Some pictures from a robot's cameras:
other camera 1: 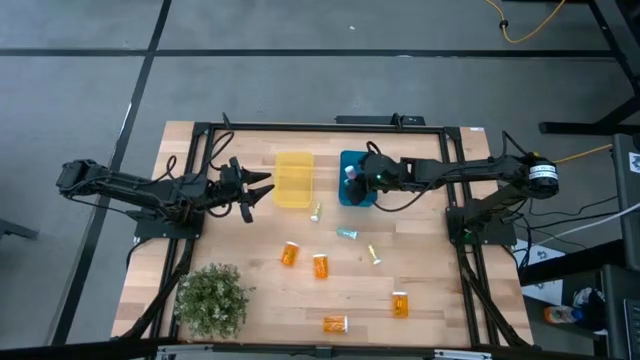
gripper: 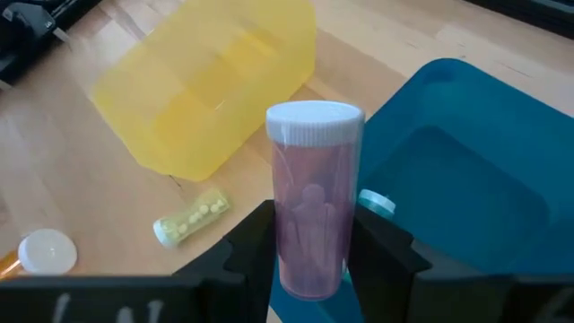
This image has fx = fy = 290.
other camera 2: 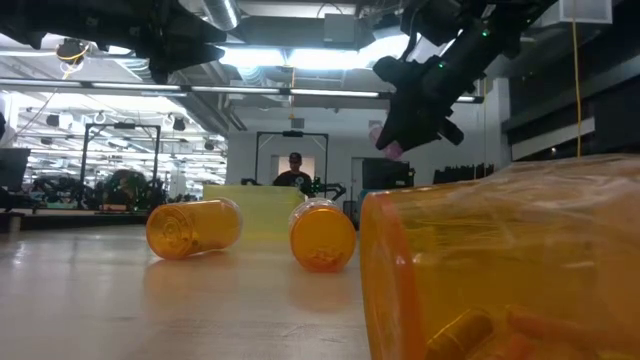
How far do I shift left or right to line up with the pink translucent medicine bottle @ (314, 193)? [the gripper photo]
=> 0.1 inches left
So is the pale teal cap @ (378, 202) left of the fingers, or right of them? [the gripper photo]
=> Right
